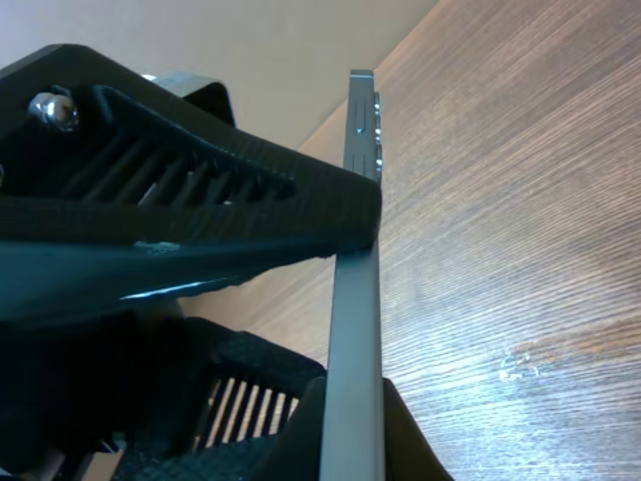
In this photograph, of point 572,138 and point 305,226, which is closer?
point 305,226

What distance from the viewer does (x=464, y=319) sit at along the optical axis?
26.8 centimetres

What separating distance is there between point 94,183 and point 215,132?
0.024 meters

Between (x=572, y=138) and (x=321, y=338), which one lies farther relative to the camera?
(x=321, y=338)

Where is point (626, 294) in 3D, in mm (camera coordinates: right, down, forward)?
(143, 25, 190)

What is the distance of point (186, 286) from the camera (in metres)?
0.072

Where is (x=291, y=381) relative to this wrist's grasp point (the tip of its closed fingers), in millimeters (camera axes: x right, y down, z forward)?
(-15, 8, 38)

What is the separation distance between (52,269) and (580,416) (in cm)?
21.6

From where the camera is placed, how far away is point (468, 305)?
0.271 meters

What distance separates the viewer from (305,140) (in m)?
0.632

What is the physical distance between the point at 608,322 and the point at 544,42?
0.209 metres

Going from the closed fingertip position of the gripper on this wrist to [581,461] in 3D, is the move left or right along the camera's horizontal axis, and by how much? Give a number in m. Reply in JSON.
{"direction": "right", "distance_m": 0.109}

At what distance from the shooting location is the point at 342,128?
538 millimetres

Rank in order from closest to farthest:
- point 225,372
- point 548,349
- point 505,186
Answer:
point 225,372 → point 548,349 → point 505,186

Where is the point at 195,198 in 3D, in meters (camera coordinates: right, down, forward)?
(-0.022, -0.008, 0.080)

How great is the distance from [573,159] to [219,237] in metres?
0.244

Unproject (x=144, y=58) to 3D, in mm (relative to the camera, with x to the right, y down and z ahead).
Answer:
(-210, -219, 534)

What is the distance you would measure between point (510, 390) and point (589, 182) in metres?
0.122

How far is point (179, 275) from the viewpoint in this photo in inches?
2.67

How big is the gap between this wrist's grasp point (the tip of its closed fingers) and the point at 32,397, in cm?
7.4

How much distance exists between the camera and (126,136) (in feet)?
0.302

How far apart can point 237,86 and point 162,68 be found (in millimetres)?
90

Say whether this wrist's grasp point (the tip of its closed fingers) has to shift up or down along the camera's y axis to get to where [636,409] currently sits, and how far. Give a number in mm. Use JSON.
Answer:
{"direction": "down", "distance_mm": 37}

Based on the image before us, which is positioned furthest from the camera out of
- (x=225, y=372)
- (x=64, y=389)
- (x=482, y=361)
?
(x=482, y=361)

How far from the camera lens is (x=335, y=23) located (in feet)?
1.559

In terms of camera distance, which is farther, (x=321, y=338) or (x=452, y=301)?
(x=321, y=338)

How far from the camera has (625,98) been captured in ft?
0.742
